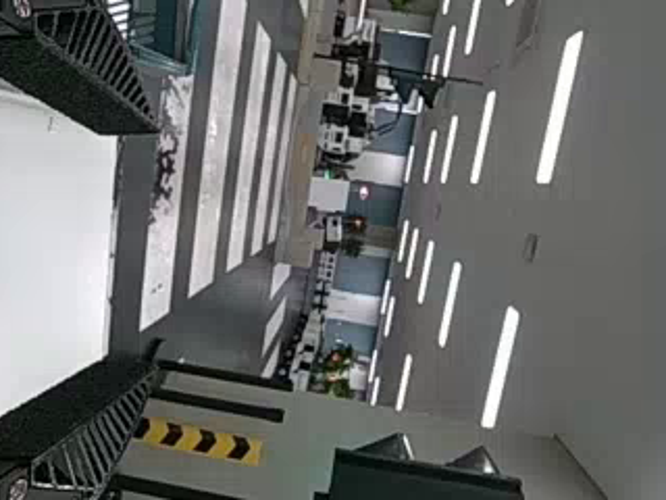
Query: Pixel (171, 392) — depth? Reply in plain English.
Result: The camera sees pixel (171, 392) at a depth of 242 cm.
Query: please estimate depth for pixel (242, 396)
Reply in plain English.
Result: The depth of pixel (242, 396) is 310 cm.
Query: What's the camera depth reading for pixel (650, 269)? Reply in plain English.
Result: From the viewpoint of this photo, pixel (650, 269) is 246 cm away.
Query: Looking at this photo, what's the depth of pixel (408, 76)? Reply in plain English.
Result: The z-distance from the camera to pixel (408, 76) is 617 cm.
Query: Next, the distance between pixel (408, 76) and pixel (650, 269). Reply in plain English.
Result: As the crow flies, pixel (408, 76) to pixel (650, 269) is 451 cm.
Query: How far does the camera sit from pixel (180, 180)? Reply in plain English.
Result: From where the picture was taken, pixel (180, 180) is about 274 cm away.
